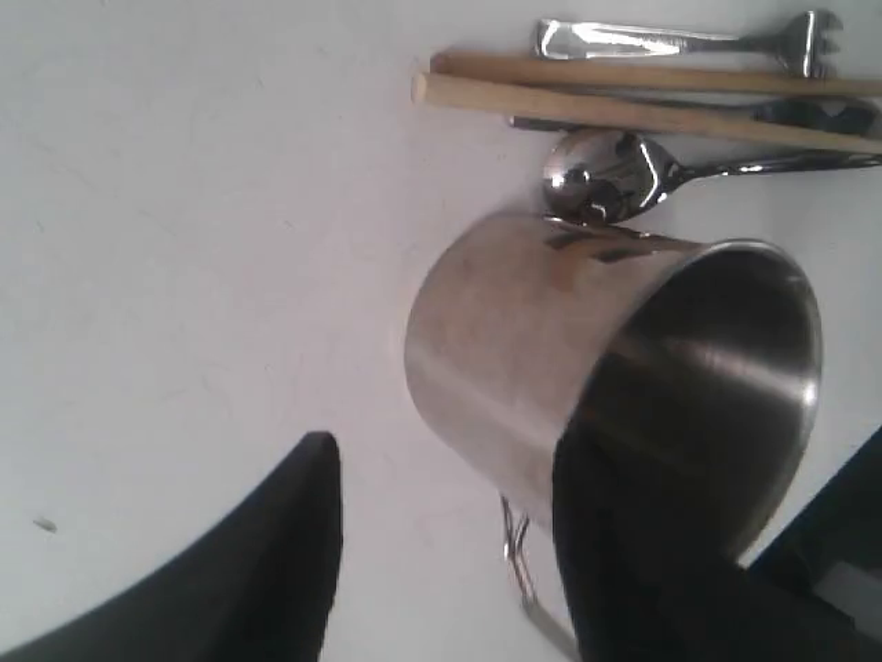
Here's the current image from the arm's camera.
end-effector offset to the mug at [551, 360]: 2.3cm to the right / 0.8cm up / 3.1cm forward
